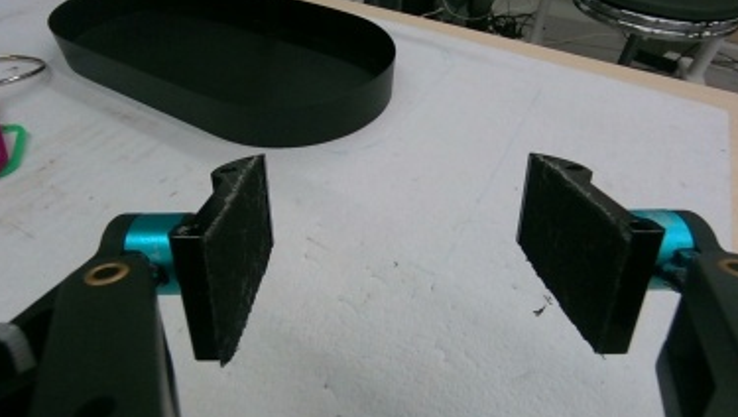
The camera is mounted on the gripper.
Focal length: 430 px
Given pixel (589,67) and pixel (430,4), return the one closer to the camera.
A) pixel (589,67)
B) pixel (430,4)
A
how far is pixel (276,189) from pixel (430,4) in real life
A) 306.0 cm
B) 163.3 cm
B
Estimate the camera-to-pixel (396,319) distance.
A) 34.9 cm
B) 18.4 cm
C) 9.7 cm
B
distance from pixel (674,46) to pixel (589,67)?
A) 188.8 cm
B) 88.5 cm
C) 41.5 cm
A
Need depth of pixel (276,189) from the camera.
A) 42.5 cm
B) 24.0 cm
B
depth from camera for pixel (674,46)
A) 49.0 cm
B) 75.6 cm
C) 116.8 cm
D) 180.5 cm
D
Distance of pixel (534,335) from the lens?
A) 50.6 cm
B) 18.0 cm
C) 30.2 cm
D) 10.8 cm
B
